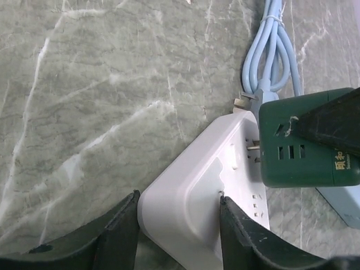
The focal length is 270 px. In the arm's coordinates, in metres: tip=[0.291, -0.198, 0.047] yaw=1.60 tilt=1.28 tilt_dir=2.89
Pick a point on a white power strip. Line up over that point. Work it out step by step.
White power strip: at (200, 194)
Where the gripper would land: (181, 200)
Error right in the image ≈ -0.001 m
Error up in the image ≈ 0.001 m
Image right, in the arm's axes = (cos(yaw), sin(yaw)) = (cos(1.60), sin(1.60)) = (-0.029, 1.000)
Image up, in the arm's axes = (-sin(yaw), cos(yaw)) = (-1.000, -0.029)
Move = error right * image right + error up * image up = -0.001 * (-0.029, 1.000) + 0.001 * (-1.000, -0.029) = (-0.001, -0.001) m
New position = tip + move = (0.291, -0.198) + (-0.001, -0.001) = (0.290, -0.199) m
Length of the move = sqrt((-0.001)^2 + (-0.001)^2) = 0.001 m
Lined up to begin with (within 0.02 m)? 0.001 < 0.02, so yes
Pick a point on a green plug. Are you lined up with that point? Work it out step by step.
Green plug: at (304, 145)
Where the gripper would land: (181, 200)
Error right in the image ≈ 0.053 m
Error up in the image ≈ 0.033 m
Image right, in the arm's axes = (cos(yaw), sin(yaw)) = (cos(1.60), sin(1.60)) = (-0.029, 1.000)
Image up, in the arm's axes = (-sin(yaw), cos(yaw)) = (-1.000, -0.029)
Move = error right * image right + error up * image up = 0.053 * (-0.029, 1.000) + 0.033 * (-1.000, -0.029) = (-0.035, 0.052) m
New position = tip + move = (0.291, -0.198) + (-0.035, 0.052) = (0.256, -0.146) m
Length of the move = sqrt((-0.035)^2 + 0.052^2) = 0.063 m
Lined up (within 0.02 m)? 0.063 >= 0.02, so no
